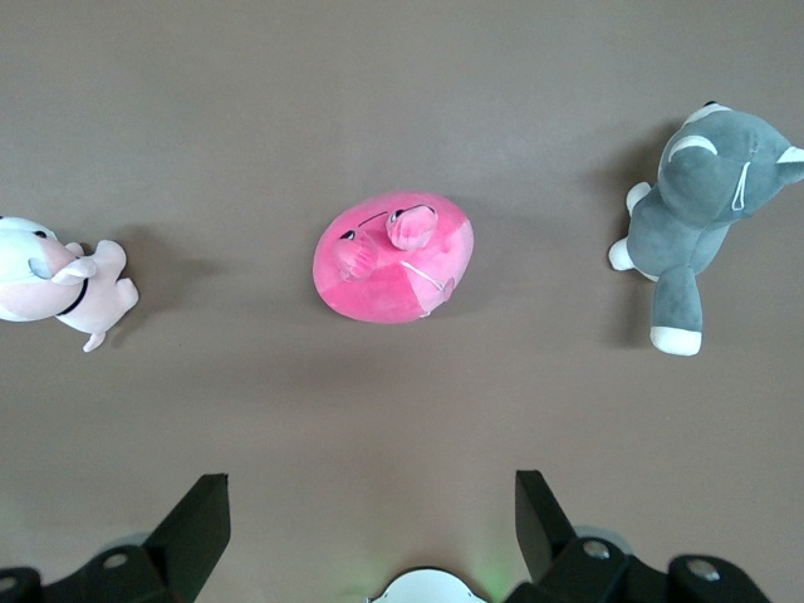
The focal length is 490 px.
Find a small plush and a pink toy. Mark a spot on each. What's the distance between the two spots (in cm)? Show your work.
Small plush: at (726, 162), depth ≈ 46.1 cm
Pink toy: at (392, 256), depth ≈ 49.3 cm
Difference across the image ≈ 33.3 cm
Depth difference = 49.3 - 46.1 = 3.2 cm
Total distance = √(difference across the image² + depth difference²) = √(33.3² + 3.2²) = 33.5 cm
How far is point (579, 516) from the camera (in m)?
0.711
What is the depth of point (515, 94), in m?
0.600
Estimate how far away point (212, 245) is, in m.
0.653
